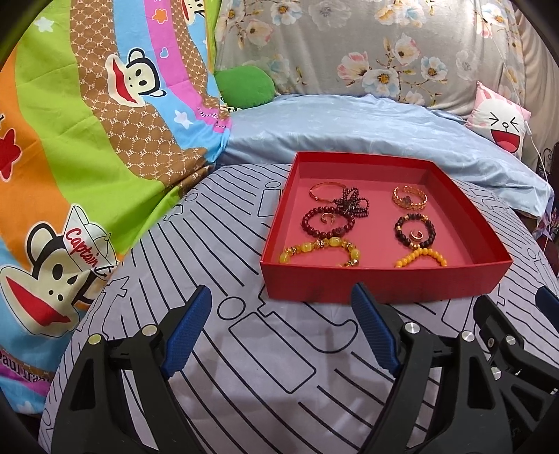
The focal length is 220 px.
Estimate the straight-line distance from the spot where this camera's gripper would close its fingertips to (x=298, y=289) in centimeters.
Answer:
4.1

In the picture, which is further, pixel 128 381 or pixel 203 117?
pixel 203 117

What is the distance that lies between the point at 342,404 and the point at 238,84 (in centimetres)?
116.0

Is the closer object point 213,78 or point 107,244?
point 107,244

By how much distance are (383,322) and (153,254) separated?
0.264 m

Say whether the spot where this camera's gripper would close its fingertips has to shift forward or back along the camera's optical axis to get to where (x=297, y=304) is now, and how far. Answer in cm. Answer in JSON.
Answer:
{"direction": "forward", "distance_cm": 4.8}

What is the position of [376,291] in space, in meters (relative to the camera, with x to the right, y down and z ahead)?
(0.077, 0.052, 0.153)

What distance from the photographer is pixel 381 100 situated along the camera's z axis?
0.897m

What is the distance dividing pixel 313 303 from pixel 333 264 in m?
0.049

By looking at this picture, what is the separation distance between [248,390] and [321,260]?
141 millimetres

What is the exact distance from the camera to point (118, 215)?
0.879ft

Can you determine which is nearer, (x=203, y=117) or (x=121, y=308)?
(x=121, y=308)

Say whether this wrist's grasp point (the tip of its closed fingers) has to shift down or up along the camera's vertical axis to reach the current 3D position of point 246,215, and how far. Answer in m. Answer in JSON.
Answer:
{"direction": "up", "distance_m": 0.050}

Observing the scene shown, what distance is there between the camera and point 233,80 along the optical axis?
0.870m

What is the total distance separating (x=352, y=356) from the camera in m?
0.134

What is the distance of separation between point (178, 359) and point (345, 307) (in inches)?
5.65

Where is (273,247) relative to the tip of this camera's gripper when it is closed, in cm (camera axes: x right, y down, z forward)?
(-0.5, -1.7, 5.8)

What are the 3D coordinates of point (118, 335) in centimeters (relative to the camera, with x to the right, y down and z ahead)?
(-16.2, 10.9, 15.0)

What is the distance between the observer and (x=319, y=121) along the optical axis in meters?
0.571

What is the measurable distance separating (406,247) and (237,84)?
1.043m

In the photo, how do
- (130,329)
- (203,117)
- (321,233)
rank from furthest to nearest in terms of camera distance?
(203,117)
(321,233)
(130,329)

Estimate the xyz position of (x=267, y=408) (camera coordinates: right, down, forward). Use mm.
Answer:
(-9, 126, 110)

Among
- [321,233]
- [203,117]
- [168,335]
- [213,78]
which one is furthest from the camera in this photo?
[213,78]

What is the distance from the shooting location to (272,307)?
0.178m

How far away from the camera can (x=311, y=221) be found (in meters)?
0.265

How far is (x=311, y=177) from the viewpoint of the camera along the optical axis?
35.4 centimetres

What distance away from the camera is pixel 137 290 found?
7.71 inches
